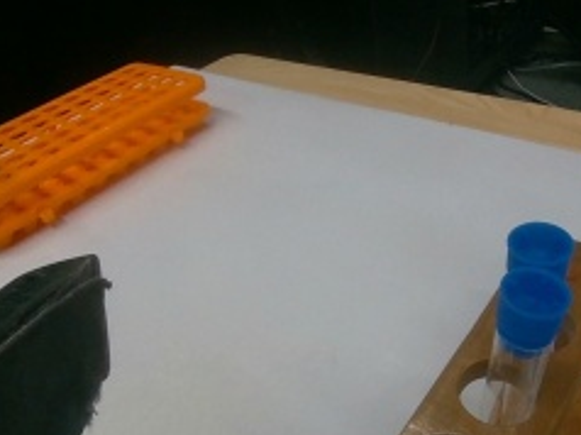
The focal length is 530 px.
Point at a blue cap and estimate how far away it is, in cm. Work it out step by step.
Position in the image: (535, 301)
Opposite edges: (534, 270), (534, 353)
Span in pixels = 353 - 270 = 83 px
Real span ≈ 2.0 cm
Depth = focal length × real span / span in pixels = 530 × 2.0 / 83 = 12.8 cm
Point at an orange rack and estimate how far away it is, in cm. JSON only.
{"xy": [64, 150], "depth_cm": 42.4}
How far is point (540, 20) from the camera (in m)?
1.940
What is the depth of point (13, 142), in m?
0.452
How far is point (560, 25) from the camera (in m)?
1.799
